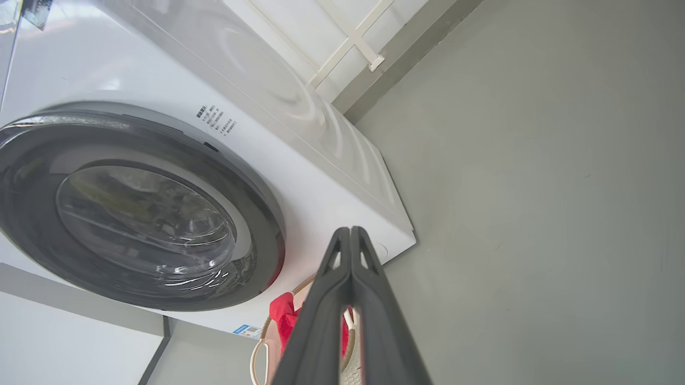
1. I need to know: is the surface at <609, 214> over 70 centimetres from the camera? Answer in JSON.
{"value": false}
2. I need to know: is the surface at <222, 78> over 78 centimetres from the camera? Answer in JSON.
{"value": false}
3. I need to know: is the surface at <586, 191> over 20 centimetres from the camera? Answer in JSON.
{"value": true}
